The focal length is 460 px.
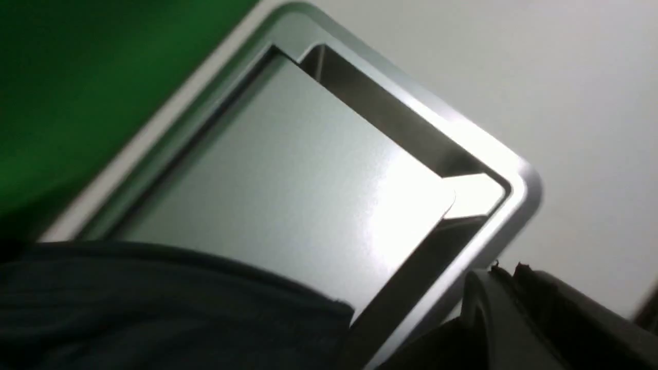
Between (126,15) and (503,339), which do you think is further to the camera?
(126,15)

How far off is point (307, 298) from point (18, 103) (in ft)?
0.33

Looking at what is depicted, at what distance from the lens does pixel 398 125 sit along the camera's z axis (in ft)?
0.52

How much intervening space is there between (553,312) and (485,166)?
6.5cm

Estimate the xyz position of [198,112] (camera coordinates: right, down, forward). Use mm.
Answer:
(-47, -28, 166)

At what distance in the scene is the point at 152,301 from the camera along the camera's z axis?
0.483ft

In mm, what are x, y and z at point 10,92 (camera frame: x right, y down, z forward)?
(-89, -27, 130)

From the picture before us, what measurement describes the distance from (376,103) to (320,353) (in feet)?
0.28

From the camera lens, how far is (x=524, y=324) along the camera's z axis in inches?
3.67

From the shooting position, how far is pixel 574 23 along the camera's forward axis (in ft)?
0.52

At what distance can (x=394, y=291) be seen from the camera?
149 mm

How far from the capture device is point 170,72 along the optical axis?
16.5cm

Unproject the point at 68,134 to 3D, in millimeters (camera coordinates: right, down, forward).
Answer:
(-85, -18, 151)

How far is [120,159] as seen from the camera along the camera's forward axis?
0.547ft

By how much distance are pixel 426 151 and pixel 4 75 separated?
0.12 metres

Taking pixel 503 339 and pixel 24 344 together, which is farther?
pixel 24 344

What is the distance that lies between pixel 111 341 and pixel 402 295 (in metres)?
0.09

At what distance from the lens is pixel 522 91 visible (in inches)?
6.16

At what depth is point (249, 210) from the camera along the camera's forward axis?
0.16 meters

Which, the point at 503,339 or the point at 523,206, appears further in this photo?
the point at 523,206

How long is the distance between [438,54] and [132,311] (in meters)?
0.13
